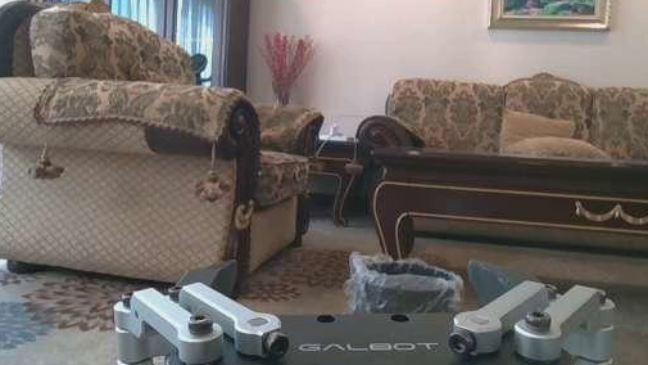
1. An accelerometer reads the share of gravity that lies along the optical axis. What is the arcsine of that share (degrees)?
6 deg.
